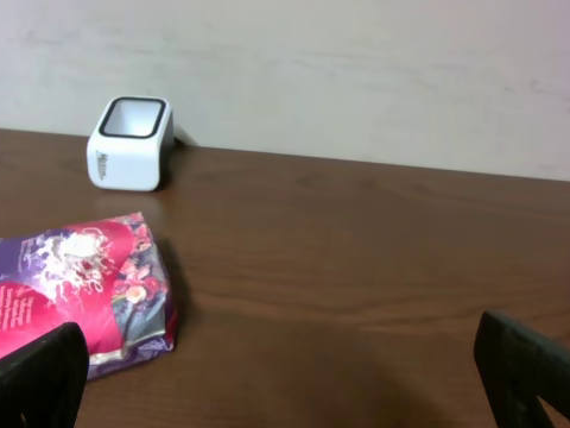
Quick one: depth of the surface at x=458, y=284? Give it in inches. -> 15.0 inches
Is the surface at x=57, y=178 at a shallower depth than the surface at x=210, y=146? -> Yes
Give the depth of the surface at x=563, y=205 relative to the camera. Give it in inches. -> 21.5 inches
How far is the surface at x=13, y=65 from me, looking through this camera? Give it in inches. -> 22.4 inches
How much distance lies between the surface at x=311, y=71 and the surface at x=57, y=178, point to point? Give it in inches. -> 14.8 inches
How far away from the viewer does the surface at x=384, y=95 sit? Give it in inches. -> 22.3 inches
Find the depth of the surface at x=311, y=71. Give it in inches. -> 21.8 inches
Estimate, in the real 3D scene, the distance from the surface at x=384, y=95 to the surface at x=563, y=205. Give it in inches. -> 11.5 inches
